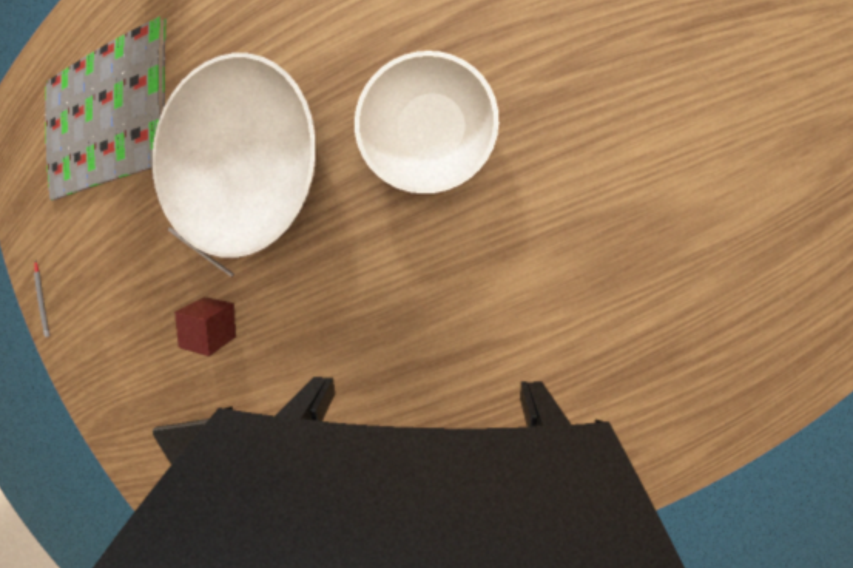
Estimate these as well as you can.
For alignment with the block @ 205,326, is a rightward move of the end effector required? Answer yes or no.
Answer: No.
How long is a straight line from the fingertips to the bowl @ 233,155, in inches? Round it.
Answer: 10 inches.
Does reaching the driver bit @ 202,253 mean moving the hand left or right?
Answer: Left.
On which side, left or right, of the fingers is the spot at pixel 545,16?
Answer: Right.
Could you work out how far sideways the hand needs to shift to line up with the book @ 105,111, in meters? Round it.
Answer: Left by 0.32 meters.
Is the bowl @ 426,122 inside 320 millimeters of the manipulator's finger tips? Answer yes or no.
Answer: Yes.
